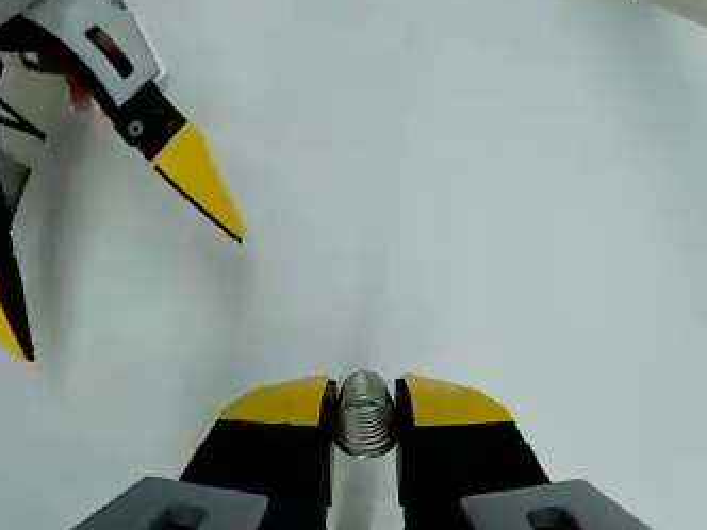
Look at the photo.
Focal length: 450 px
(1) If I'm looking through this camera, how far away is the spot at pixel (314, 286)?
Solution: 22.4 cm.
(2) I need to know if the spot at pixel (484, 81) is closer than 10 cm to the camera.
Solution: Nope.
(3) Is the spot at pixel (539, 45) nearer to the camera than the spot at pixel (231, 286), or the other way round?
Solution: The spot at pixel (231, 286).
